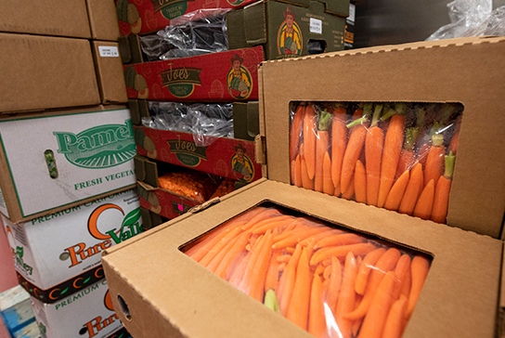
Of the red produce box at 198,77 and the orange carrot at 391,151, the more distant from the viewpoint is the red produce box.
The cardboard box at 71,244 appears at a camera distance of 42 in.
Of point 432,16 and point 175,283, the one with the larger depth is point 432,16.
